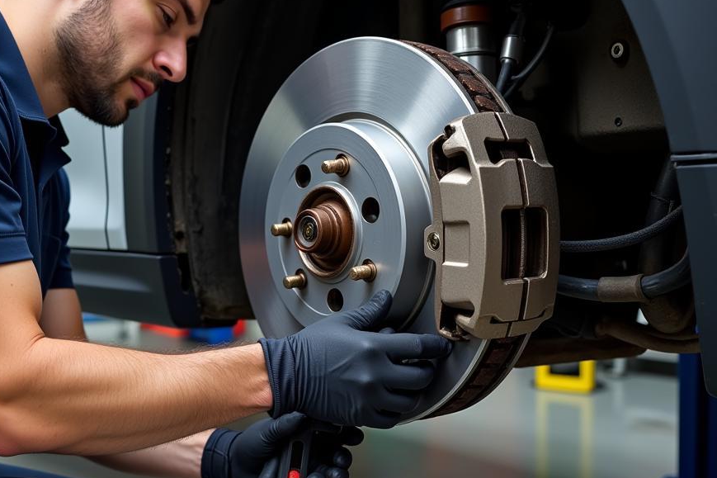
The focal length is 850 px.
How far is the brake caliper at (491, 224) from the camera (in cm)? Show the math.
Edges: (491, 111), (491, 339)
Real size ≈ 18.0 cm
Apparent size = 339 − 111 = 228 px
Distance from the camera = focal length × real size ÷ apparent size = 850 × 18.0 ÷ 228 = 67.1 cm
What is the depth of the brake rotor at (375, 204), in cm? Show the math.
Edges: (411, 43), (413, 419)
Real size ≈ 33.8 cm
Apparent size = √((413 − 411)² + (419 − 43)²) = 376 px
Distance from the camera = focal length × real size ÷ apparent size = 850 × 33.8 ÷ 376 = 76.4 cm
